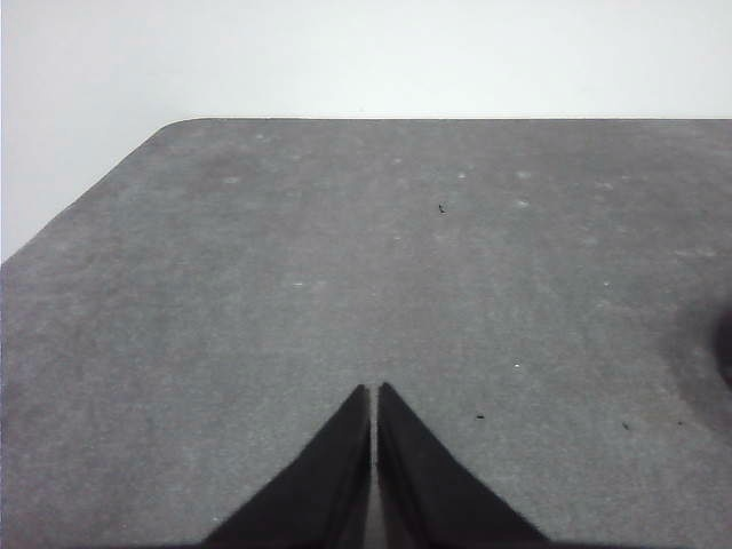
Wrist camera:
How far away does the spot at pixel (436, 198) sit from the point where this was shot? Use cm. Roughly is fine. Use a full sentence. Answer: The spot at pixel (436, 198) is at a depth of 49 centimetres.
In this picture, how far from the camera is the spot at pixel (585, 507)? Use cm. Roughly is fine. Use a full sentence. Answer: The spot at pixel (585, 507) sits 23 centimetres from the camera.
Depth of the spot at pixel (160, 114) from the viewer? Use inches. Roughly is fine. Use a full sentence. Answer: The spot at pixel (160, 114) is at a depth of 27 inches.
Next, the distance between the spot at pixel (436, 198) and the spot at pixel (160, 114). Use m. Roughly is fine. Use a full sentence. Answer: The segment joining the spot at pixel (436, 198) and the spot at pixel (160, 114) has a length of 0.42 metres.
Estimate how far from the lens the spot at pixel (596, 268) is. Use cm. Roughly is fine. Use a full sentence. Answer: The spot at pixel (596, 268) sits 39 centimetres from the camera.
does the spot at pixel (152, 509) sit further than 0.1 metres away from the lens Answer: yes
